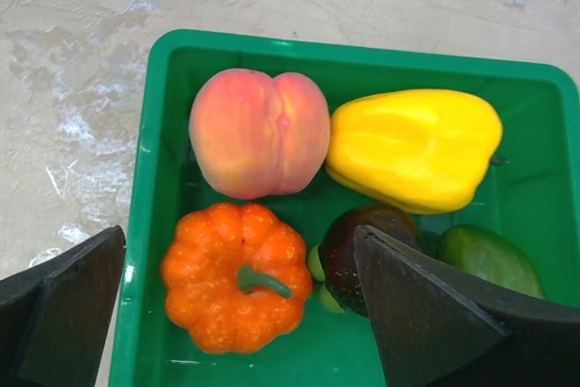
1. How far left/right must the TCP travel to sit in line with the yellow pepper at pixel <415, 137>? (Unit: inches)
It's 3.7in right.
2. Relative to the hand, does the green tray at pixel <531, 204> fall on the left or right?
Easy: right.
3. Sideways adjustment for the dark purple fruit at pixel <385, 217>? (Unit: inches)
My estimate is 3.0in right.
4. For alignment with the peach at pixel <261, 124>, what lateral step should the arm take? (Unit: inches)
About 0.4in right.
5. Is the gripper lined up with the orange pumpkin at pixel <233, 265> to within 1in?
no
